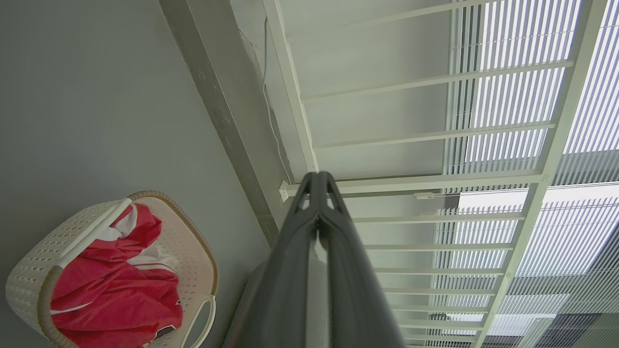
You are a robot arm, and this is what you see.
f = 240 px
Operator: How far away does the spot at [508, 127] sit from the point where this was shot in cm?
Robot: Approx. 76 cm
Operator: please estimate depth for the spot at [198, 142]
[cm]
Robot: Approx. 68 cm
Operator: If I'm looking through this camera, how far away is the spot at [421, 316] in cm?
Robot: Approx. 140 cm
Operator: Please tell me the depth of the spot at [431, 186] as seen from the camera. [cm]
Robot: Approx. 91 cm
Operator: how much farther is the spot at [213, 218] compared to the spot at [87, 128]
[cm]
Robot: Approx. 31 cm
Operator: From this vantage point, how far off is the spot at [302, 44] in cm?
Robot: Approx. 94 cm
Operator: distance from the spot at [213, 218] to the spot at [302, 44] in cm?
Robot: Approx. 73 cm
